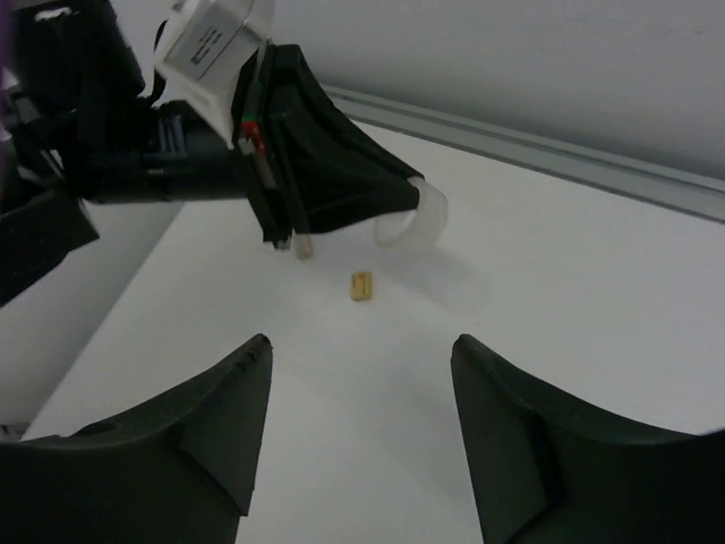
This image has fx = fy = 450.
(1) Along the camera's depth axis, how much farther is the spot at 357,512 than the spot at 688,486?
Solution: 387 mm
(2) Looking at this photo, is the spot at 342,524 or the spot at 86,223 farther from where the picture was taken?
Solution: the spot at 342,524
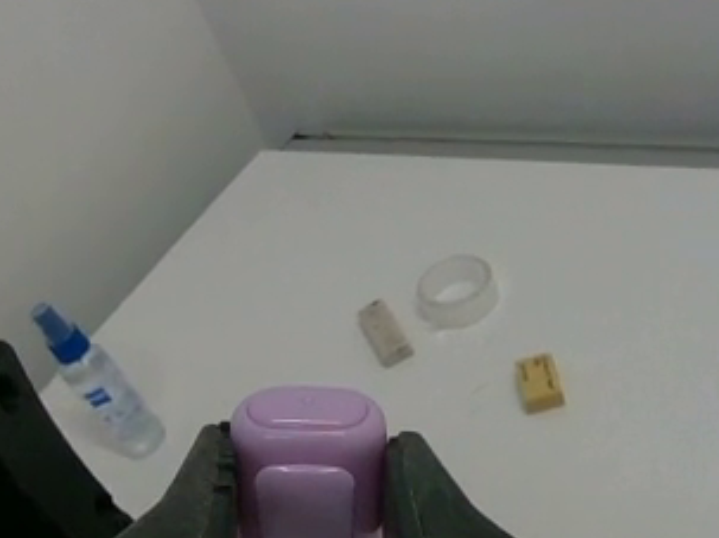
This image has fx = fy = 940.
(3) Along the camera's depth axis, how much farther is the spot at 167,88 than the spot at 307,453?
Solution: 771 mm
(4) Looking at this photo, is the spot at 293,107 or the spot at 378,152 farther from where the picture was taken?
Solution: the spot at 293,107
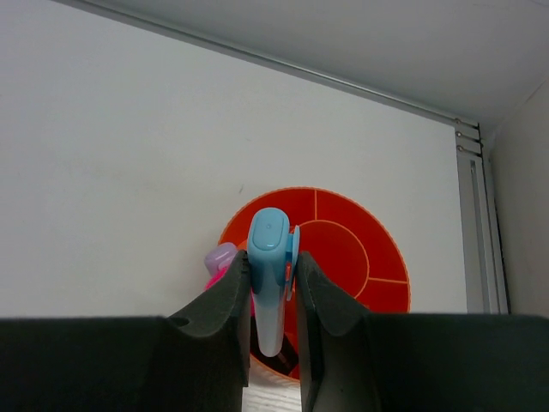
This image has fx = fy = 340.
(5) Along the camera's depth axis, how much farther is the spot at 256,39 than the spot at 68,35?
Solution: 77 mm
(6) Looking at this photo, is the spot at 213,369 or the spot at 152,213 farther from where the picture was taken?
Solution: the spot at 152,213
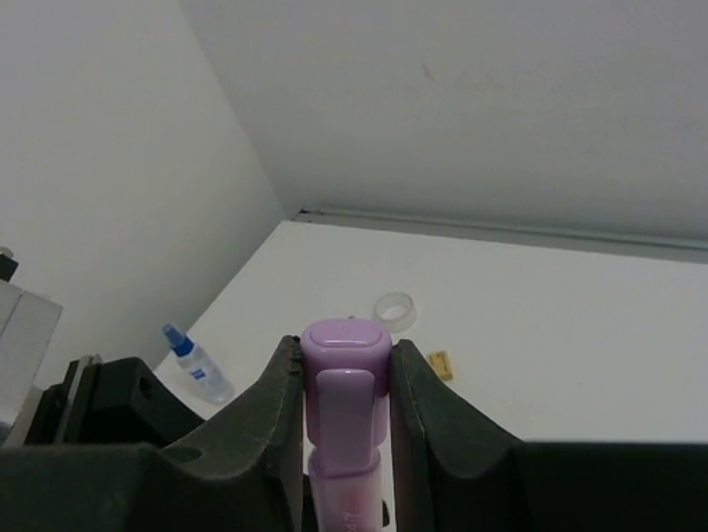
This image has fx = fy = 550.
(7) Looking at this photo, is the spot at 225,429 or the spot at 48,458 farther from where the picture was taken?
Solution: the spot at 225,429
